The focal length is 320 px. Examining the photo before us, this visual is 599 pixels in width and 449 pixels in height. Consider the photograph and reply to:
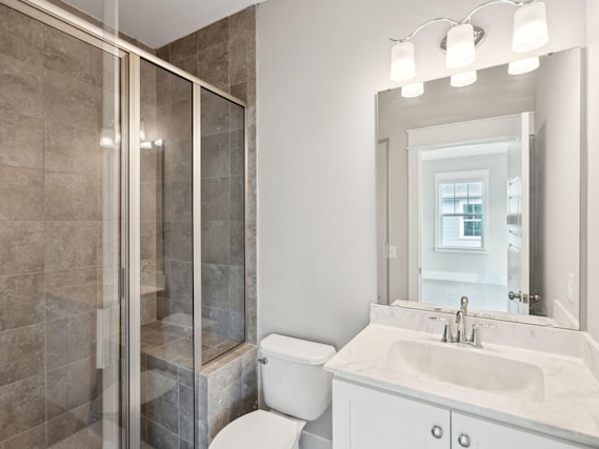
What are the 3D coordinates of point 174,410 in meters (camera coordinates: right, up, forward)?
(-0.61, -0.90, 1.53)

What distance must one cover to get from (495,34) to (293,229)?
1.23 meters

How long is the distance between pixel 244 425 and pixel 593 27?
2.06 m

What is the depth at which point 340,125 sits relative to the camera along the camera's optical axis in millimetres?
1609

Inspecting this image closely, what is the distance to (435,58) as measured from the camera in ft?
4.64

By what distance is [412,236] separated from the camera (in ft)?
4.90

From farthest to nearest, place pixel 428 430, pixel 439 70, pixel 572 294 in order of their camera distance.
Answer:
1. pixel 439 70
2. pixel 572 294
3. pixel 428 430

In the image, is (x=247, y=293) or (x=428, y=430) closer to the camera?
(x=428, y=430)

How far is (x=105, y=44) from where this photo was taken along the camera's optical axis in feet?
4.03

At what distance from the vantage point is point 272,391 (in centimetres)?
159

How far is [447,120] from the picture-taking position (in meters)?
1.42

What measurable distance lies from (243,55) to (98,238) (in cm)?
132

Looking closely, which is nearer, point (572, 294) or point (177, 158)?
point (572, 294)

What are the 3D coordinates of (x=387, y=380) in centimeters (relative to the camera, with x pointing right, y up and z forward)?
(28, -49, 102)

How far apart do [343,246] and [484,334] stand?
0.70m

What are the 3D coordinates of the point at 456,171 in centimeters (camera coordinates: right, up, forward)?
(68, 23, 140)

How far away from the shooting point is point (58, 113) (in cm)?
133

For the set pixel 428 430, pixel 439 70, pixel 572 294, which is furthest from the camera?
pixel 439 70

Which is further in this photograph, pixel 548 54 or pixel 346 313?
pixel 346 313

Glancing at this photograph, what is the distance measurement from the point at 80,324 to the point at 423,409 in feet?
4.50

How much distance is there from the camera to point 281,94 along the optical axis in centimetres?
178

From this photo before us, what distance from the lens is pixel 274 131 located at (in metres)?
1.80

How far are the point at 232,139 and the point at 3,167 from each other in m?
1.02
